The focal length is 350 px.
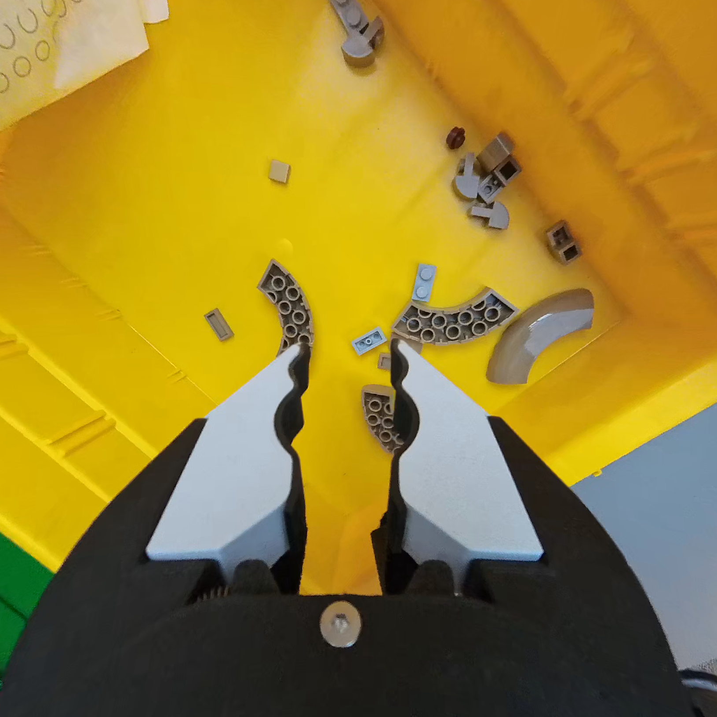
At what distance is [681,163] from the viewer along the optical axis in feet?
0.291

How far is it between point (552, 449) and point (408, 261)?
0.325 ft

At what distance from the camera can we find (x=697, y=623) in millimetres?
201

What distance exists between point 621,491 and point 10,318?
0.995 ft

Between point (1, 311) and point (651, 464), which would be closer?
point (1, 311)

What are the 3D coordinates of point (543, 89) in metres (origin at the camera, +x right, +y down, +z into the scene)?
(0.052, -0.076, 0.106)

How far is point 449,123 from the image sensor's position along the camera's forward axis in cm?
14.8

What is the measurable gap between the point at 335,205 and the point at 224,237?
5.6cm

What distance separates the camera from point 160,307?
18.8 cm

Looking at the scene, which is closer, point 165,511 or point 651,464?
point 165,511

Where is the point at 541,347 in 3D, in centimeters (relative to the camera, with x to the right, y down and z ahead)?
(8.1, -0.4, 15.9)

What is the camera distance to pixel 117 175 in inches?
6.73

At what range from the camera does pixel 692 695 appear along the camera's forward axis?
1025 mm

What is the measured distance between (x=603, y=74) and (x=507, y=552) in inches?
4.30

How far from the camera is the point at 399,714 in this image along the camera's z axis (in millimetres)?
40

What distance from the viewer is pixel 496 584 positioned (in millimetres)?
57

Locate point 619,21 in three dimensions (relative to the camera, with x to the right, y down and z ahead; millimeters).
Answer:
(53, -68, 77)

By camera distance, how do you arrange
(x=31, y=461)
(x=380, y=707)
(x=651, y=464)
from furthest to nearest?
(x=651, y=464) → (x=31, y=461) → (x=380, y=707)

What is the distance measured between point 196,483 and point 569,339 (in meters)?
0.163

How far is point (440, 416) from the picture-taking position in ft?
0.308

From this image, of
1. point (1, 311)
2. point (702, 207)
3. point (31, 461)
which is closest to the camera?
point (702, 207)

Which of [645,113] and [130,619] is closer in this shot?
[130,619]

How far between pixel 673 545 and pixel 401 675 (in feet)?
0.753
